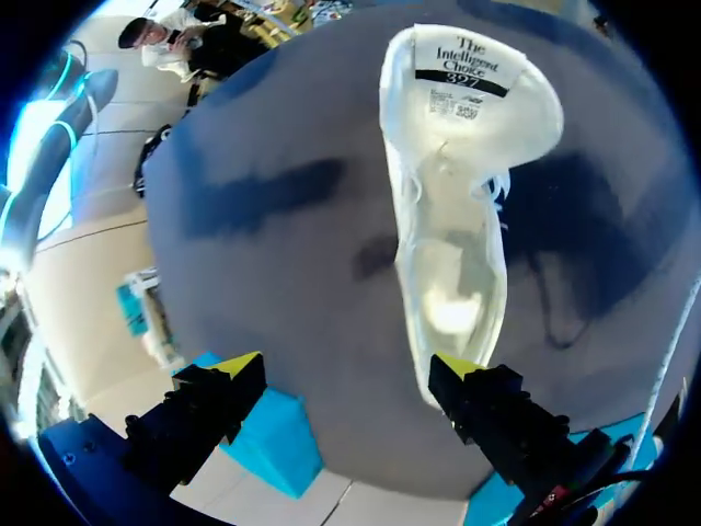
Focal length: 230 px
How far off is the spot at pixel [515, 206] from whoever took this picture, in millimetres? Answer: 175 mm.
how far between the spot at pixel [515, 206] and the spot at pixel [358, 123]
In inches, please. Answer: 7.3 in.
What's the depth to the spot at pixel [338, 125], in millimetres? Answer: 230 mm.
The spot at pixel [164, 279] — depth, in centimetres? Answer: 58.8 cm.
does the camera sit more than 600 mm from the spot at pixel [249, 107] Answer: No.
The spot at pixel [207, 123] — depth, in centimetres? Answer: 32.9 cm.
